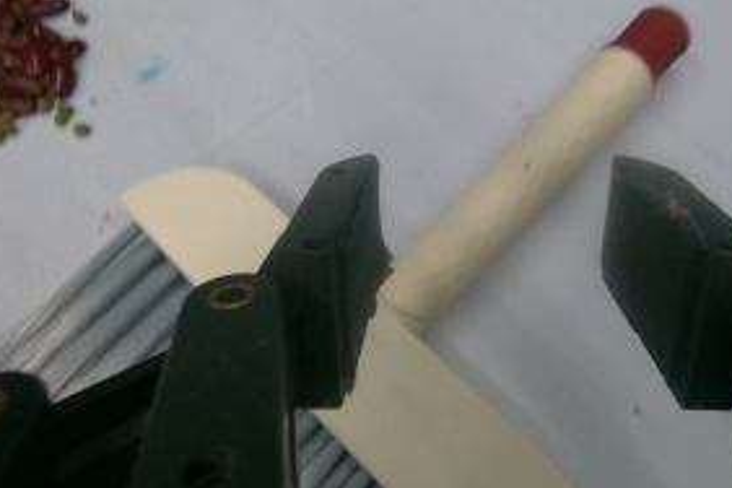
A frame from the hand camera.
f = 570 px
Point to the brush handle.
(536, 177)
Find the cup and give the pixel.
Can't see any cup.
